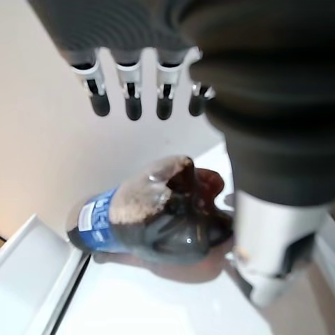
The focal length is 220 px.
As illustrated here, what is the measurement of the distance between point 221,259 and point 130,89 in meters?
0.132

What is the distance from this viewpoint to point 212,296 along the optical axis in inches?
5.35

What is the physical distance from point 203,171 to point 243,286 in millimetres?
45

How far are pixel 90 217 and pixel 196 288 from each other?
97 millimetres

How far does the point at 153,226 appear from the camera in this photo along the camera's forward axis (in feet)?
0.362

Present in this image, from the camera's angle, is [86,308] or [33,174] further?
[33,174]

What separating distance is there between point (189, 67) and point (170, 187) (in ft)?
0.142

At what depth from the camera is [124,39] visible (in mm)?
70

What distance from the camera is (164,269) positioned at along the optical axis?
176 mm

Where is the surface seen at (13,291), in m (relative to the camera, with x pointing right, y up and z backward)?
(-0.141, -0.114, -0.188)

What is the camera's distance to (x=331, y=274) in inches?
4.43

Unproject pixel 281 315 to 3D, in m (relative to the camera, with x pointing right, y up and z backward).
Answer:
(0.056, -0.073, -0.108)

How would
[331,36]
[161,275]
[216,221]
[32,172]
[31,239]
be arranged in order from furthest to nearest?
[32,172]
[31,239]
[161,275]
[216,221]
[331,36]

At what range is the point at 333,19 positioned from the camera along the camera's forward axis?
40mm

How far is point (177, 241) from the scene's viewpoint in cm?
10.6

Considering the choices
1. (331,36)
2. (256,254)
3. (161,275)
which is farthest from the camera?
(161,275)

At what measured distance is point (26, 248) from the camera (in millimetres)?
215

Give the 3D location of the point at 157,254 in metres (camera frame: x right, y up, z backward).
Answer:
(-0.005, -0.046, -0.113)

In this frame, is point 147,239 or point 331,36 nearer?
point 331,36

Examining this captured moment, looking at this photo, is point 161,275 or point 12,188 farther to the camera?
point 12,188

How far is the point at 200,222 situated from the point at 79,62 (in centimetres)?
9.8

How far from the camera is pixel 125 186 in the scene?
0.143m

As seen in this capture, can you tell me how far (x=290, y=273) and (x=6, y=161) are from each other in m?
0.430
